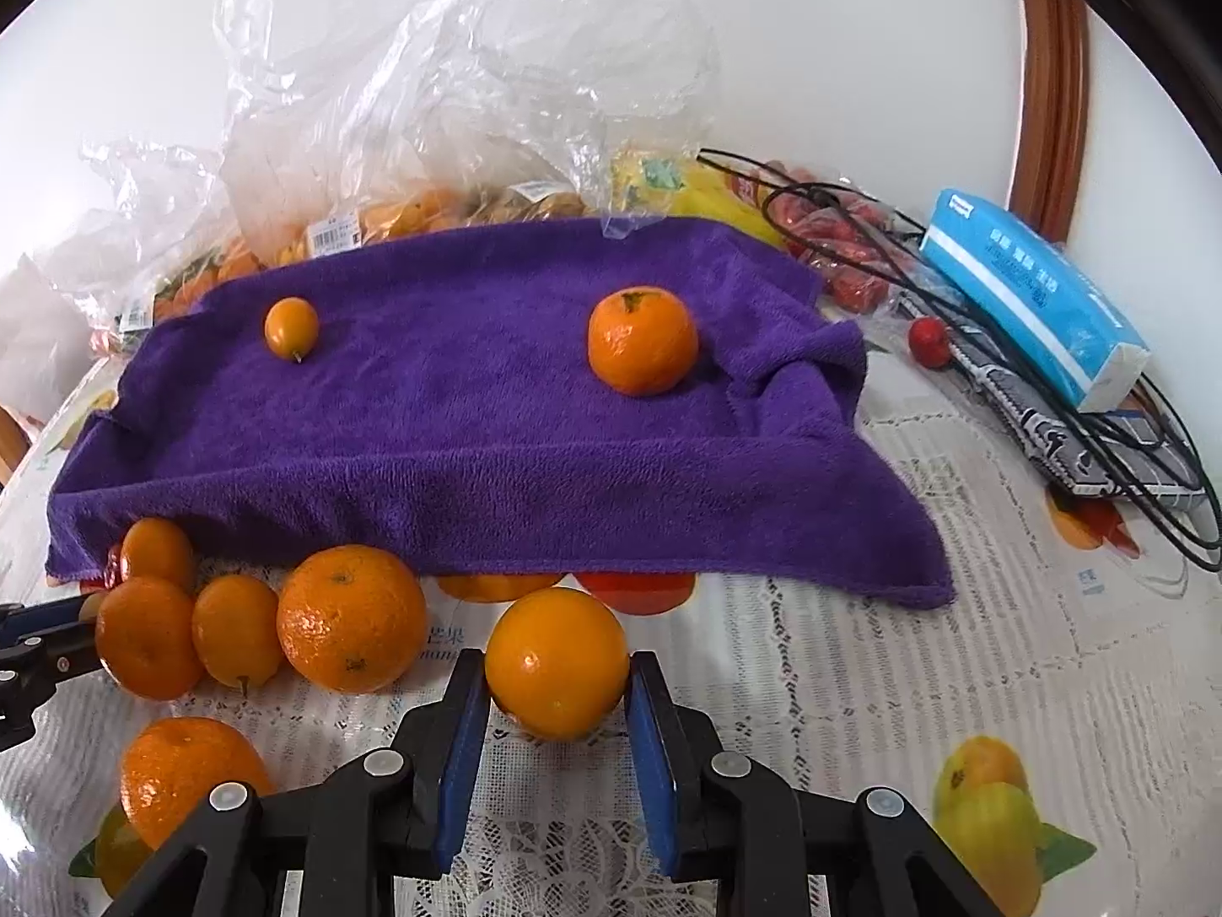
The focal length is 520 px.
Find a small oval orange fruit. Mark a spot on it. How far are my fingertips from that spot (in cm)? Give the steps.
Where the fingertips would meet: at (561, 678), depth ≈ 12.9 cm
Small oval orange fruit: at (558, 658), depth ≈ 10.2 cm
Forward = object depth − fingertip depth = 10.2 − 12.9 = -2.7 cm
Right of the fingertips ≈ -0.1 cm
Down from the fingertips ≈ -1.2 cm
Total distance = √(forward² + right² + down²) = √((-2.7)² + (-0.1)² + (-1.2)²) = 3.0 cm
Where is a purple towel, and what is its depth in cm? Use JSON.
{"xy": [446, 429], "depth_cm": 20.0}
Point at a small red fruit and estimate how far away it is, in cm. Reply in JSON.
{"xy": [928, 338], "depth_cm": 20.8}
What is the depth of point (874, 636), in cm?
13.4
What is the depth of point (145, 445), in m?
0.212
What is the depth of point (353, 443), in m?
0.202
